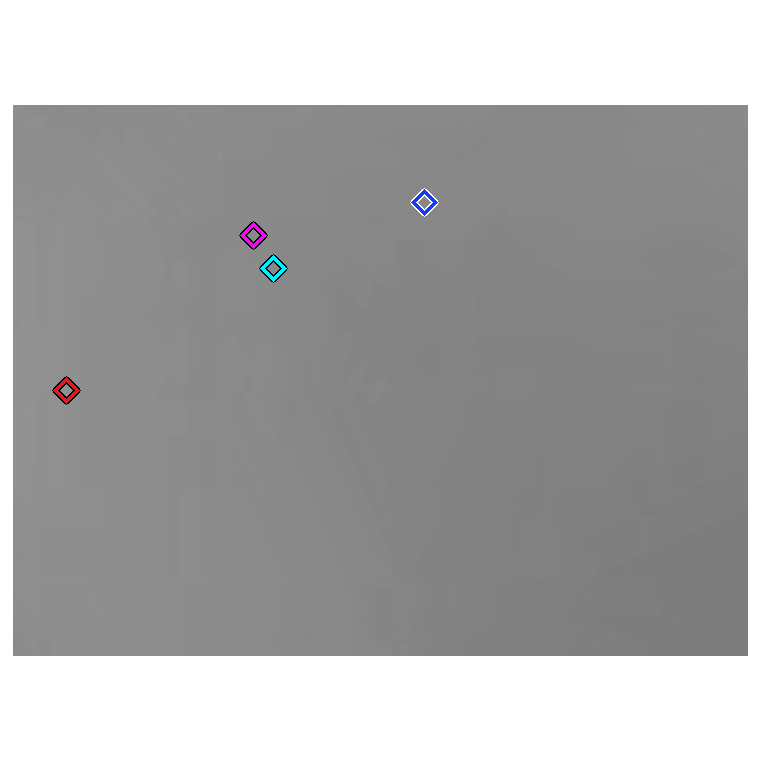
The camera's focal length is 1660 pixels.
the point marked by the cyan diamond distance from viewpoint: 8.3 inches.
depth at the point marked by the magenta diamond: 8.2 inches.
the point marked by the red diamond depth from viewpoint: 8.2 inches.
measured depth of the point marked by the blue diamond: 8.3 inches.
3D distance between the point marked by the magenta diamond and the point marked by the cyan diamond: 0.2 inches.
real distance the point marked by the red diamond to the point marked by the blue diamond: 2.0 inches.
